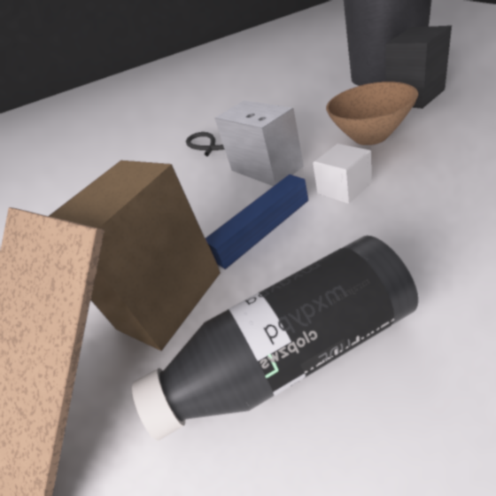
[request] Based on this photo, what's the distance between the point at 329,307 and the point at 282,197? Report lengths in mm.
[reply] 134
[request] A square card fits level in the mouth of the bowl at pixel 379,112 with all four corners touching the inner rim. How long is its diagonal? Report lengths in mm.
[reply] 77
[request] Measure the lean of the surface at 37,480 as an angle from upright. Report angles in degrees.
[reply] 48
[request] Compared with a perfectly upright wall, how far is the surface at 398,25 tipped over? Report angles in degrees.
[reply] 2
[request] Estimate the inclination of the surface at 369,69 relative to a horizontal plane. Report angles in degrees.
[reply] 88
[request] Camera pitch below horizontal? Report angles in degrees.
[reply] 40
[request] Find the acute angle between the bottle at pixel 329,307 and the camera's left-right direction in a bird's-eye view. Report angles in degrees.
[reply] 25
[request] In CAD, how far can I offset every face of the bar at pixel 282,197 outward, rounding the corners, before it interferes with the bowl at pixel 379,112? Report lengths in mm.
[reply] 73
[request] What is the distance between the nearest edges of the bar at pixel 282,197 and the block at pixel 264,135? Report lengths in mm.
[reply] 24
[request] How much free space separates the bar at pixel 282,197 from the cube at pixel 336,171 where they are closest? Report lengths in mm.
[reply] 11
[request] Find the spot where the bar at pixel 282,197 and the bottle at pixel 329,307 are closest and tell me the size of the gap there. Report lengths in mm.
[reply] 66
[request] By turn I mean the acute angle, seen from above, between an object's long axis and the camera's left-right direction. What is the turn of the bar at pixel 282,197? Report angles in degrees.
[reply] 42
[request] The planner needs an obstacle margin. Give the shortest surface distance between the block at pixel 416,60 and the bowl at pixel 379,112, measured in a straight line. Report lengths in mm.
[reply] 28
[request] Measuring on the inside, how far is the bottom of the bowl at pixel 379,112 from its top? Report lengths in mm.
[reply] 32
